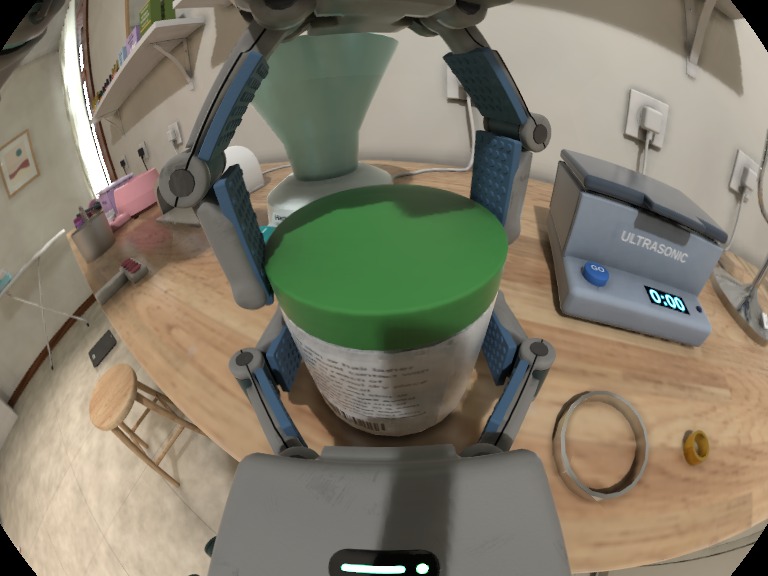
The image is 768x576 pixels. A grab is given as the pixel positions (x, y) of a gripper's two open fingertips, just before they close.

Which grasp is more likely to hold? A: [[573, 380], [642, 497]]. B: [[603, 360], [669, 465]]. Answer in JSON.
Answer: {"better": "A", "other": "slips"}

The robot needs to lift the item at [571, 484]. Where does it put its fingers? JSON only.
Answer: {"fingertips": [[571, 385], [627, 509]]}

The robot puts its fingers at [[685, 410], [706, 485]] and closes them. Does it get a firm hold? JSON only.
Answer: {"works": true}

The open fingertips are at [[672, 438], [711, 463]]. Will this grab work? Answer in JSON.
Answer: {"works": true}

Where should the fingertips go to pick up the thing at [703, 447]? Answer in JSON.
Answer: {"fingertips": [[684, 421], [700, 478]]}

